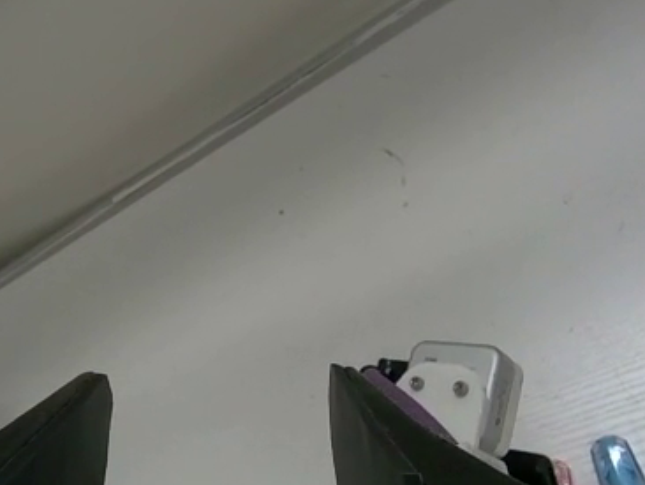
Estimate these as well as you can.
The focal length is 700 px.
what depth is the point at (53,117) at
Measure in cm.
66.0

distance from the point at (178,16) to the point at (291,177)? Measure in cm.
16.9

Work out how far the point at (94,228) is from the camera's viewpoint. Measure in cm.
75.0

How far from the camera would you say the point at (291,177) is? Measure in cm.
62.9

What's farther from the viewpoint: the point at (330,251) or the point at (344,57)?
point at (344,57)

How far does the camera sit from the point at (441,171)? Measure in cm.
55.1

